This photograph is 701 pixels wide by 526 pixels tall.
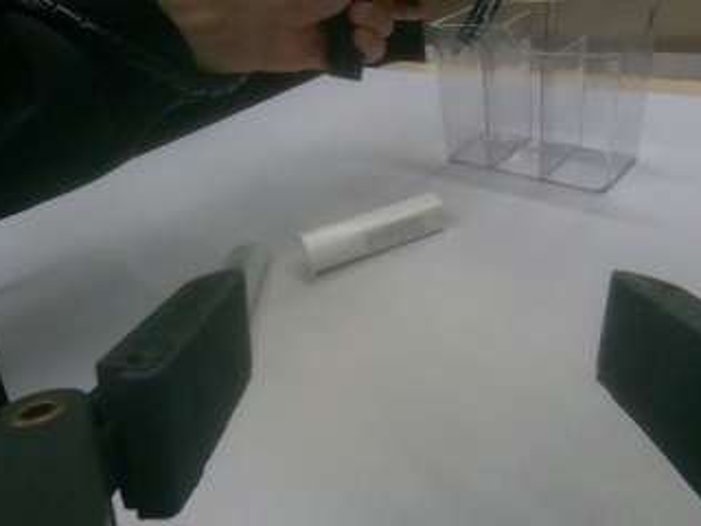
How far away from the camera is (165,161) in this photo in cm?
50.6

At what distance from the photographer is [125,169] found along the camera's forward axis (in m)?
0.508

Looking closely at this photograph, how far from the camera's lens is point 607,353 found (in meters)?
0.091

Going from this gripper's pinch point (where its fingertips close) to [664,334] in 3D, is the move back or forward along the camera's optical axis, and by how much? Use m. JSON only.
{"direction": "back", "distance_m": 0.036}

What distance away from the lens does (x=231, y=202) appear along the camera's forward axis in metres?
0.397

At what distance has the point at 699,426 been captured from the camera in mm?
69

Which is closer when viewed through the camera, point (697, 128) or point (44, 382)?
point (44, 382)

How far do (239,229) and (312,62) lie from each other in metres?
0.129

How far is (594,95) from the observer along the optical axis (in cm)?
26.2

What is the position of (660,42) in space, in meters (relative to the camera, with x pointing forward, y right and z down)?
(1.392, 0.950, -0.676)

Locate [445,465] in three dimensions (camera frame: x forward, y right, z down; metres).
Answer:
(0.175, 0.036, 0.075)

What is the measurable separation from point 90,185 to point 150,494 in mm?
492

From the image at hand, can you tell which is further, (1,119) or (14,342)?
(14,342)

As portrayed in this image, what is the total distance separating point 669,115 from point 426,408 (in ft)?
1.074

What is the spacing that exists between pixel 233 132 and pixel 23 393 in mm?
351

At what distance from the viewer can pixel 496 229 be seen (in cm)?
28.8

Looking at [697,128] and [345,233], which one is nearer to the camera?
[345,233]

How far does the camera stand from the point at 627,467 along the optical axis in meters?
0.158

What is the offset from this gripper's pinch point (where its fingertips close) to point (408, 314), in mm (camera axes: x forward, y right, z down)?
(133, 14, 20)

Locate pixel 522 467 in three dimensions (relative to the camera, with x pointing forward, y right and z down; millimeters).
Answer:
(167, 62, 74)

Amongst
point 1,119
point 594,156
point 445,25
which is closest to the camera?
point 1,119

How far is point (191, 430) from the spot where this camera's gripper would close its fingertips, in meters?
0.059

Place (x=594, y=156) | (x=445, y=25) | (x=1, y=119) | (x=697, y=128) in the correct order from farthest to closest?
1. (x=697, y=128)
2. (x=445, y=25)
3. (x=594, y=156)
4. (x=1, y=119)

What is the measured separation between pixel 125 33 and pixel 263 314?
0.167 meters

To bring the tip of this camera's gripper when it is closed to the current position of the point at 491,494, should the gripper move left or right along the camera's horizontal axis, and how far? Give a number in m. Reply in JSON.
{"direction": "right", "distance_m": 0.033}

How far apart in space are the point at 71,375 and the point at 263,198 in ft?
0.612

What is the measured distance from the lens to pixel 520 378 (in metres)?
0.198
